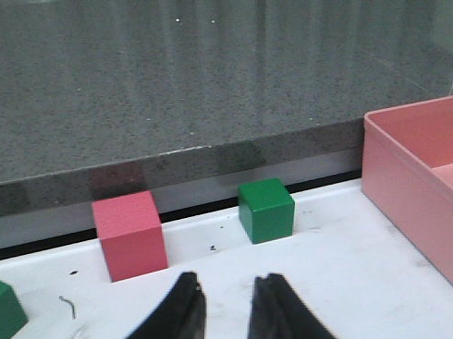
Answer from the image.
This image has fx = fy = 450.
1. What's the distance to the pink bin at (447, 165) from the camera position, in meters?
The depth is 0.613 meters.
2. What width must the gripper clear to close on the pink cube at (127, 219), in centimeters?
Looks like 5.7 centimeters.
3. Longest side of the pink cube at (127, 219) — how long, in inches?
Maybe 3.2 inches.
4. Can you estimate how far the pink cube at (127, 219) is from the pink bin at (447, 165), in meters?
Roughly 0.432 meters.
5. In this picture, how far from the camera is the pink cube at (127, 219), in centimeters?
Estimated at 44.3 centimeters.
